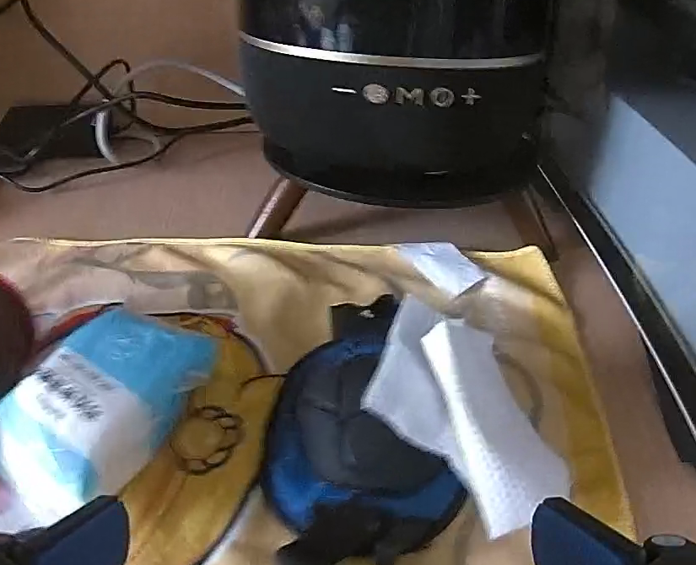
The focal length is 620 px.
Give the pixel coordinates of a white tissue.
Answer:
(483,427)

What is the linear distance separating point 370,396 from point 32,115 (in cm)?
47.7

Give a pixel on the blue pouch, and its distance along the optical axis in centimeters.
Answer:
(356, 440), 25.9 centimeters

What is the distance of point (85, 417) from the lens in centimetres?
23.9

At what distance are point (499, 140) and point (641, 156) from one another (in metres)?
0.090

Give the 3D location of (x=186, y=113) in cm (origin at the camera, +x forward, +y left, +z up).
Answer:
(54.6, 14.5, 15.5)

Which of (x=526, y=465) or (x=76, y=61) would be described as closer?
(x=526, y=465)

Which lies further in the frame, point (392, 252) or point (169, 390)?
point (392, 252)

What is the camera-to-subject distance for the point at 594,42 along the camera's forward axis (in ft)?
1.400

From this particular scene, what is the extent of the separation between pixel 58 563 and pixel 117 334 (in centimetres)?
20.4

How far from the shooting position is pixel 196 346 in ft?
0.941

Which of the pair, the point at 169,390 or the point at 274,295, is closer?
the point at 169,390

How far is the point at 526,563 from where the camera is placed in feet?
0.763

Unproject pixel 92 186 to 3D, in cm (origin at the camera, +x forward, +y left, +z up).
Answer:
(50.2, 21.5, 8.5)

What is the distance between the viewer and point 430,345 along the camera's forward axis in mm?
277

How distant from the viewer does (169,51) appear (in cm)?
54.9

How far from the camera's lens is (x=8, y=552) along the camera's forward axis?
7.9 centimetres

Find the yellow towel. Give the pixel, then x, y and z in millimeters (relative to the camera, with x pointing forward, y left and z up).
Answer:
(175, 271), at (398, 111, 8)

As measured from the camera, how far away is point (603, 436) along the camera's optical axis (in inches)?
11.49

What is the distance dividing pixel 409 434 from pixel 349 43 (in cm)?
20.3
